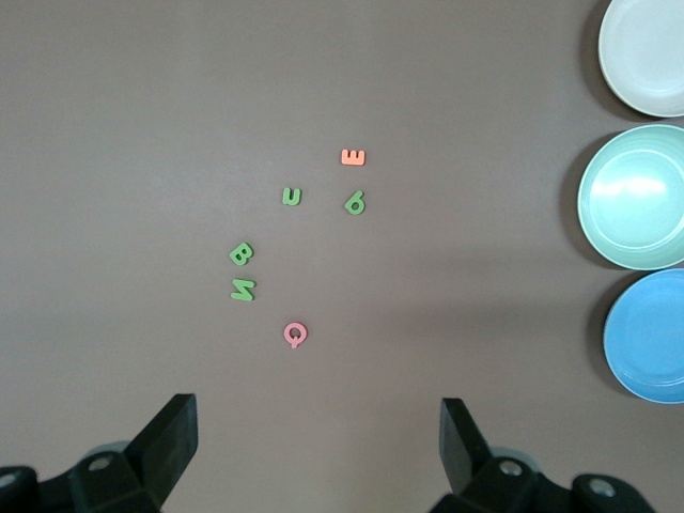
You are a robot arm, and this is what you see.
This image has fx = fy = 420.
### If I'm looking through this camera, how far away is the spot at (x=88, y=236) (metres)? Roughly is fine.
Estimated at 0.61 m.

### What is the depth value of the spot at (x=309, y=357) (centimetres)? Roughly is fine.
63 cm from the camera.

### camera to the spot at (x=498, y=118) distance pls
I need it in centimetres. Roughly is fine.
I'd estimate 58 cm.

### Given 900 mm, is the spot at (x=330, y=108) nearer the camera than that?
yes

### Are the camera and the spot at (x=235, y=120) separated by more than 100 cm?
no

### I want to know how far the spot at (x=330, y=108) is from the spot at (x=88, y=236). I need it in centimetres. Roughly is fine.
Roughly 41 cm in a straight line.

